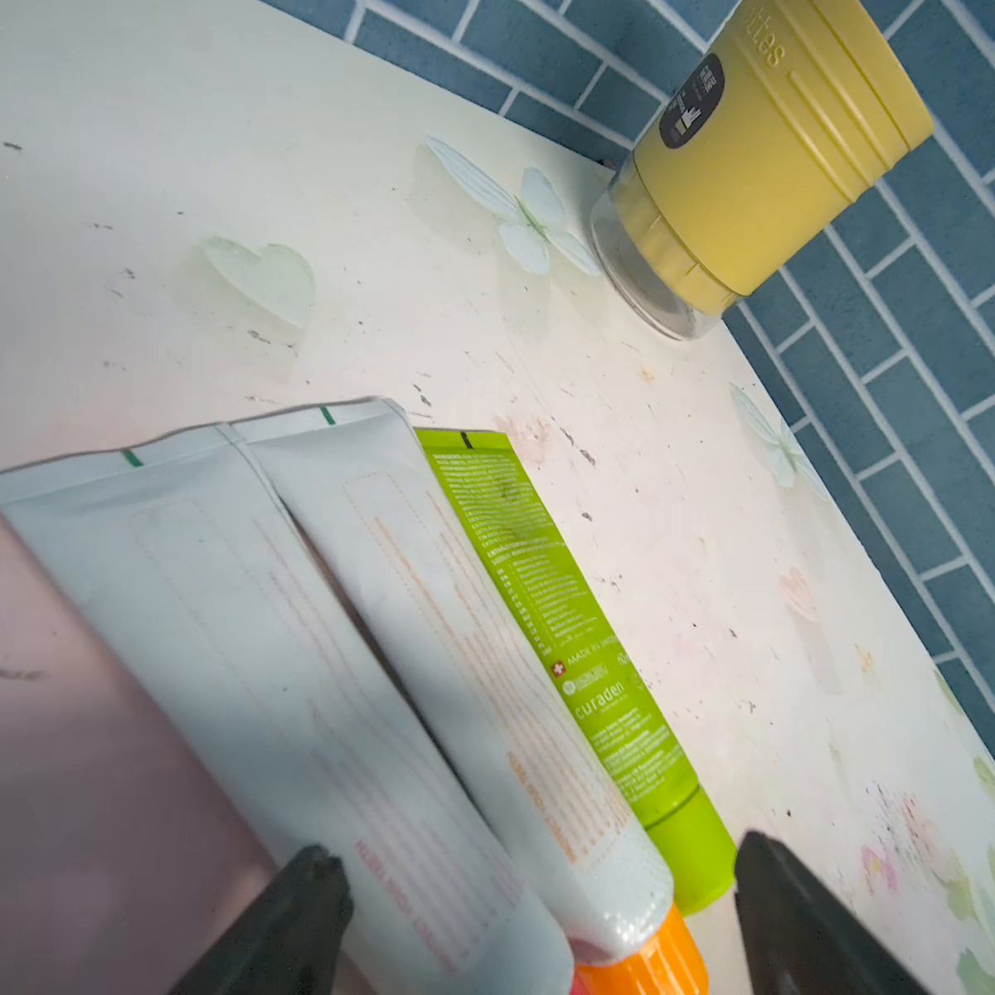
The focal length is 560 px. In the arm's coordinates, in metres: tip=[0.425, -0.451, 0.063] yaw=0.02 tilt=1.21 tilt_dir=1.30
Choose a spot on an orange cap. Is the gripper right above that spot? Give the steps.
Orange cap: pixel (647, 962)
Where the gripper would land: (454, 856)
Error right in the image ≈ 0.050 m
Error up in the image ≈ -0.016 m
Image right, in the arm's axes = (cos(yaw), sin(yaw)) = (cos(0.02), sin(0.02)) = (1.000, 0.020)
Image up, in the arm's axes = (-sin(yaw), cos(yaw)) = (-0.020, 1.000)
Move = error right × image right + error up × image up = 0.050 × (1.000, 0.020) + (-0.016) × (-0.020, 1.000) = (0.050, -0.015) m
Target = tip + move = (0.425, -0.451) + (0.050, -0.015) = (0.475, -0.466) m
Distance to move = √(0.050² + (-0.015)²) = 0.052 m
Lined up (within 0.02 m)? 0.052 ≥ 0.02, so no
